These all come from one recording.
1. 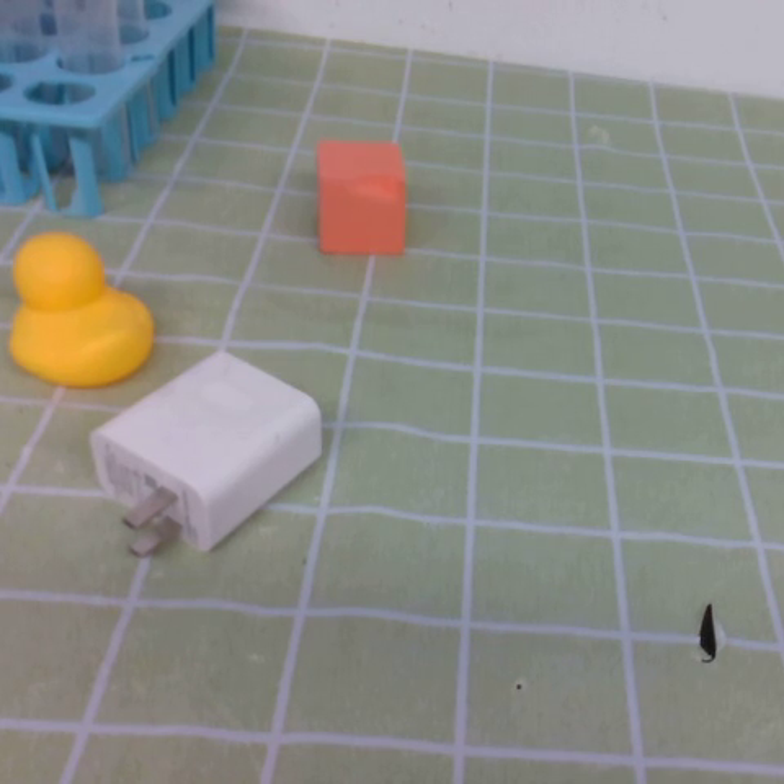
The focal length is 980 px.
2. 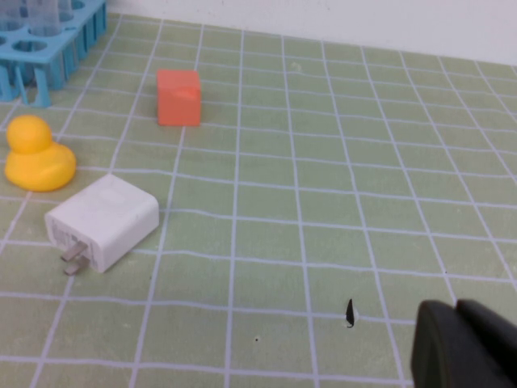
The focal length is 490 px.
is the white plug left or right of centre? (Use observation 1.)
left

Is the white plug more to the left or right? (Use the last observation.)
left

